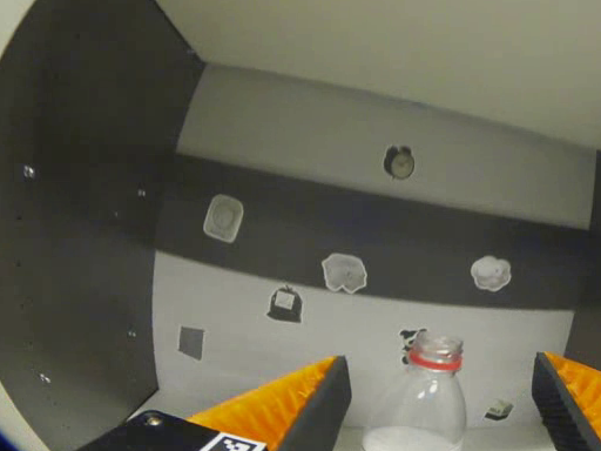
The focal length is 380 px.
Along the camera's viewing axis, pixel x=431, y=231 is 374 mm out.
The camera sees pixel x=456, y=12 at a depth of 181 mm.
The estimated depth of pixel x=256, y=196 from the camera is 384 mm.
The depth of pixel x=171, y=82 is 329 mm.
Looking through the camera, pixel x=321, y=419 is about 122 mm away.
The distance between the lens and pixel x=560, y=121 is 297 mm.
